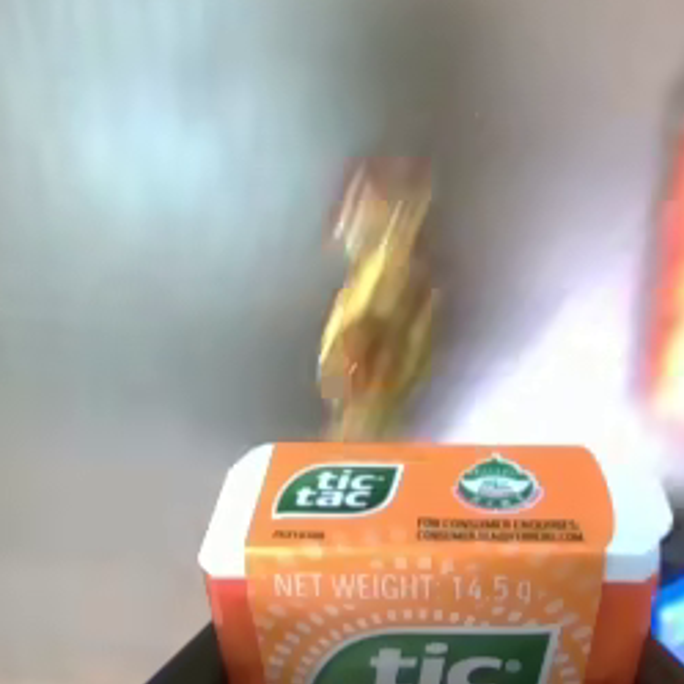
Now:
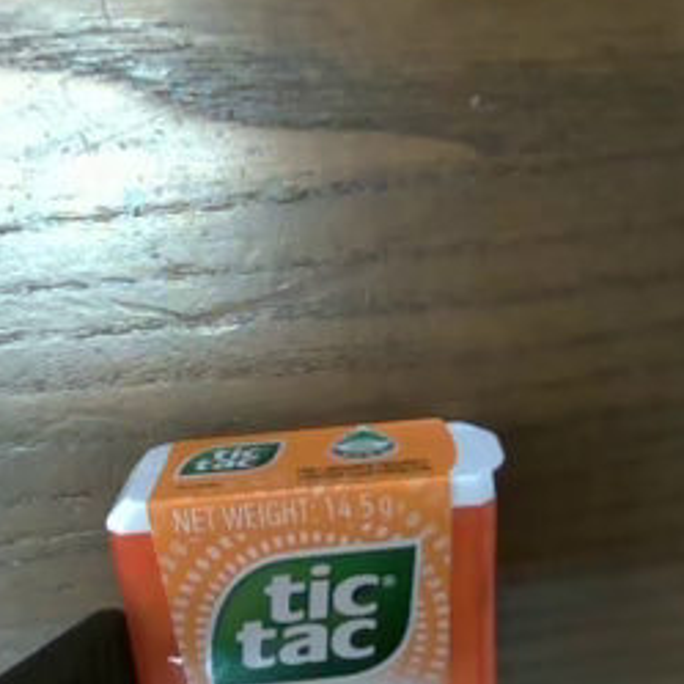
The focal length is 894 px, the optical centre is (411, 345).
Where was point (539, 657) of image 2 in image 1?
out of view
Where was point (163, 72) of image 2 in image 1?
out of view
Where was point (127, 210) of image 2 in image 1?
out of view
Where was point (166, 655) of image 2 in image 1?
moved
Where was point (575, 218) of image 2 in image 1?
out of view
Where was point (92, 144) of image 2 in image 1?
out of view
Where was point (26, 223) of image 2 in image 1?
out of view
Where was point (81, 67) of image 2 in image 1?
out of view
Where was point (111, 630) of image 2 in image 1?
on the gripper
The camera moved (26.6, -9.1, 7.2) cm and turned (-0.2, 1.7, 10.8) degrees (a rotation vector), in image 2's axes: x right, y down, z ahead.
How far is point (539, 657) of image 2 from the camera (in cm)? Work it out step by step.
Match in image 1: out of view, so can't triangulate
Estimated depth ≈ 11.1 cm
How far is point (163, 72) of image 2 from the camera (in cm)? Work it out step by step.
Match in image 1: out of view, so can't triangulate
Estimated depth ≈ 8.8 cm
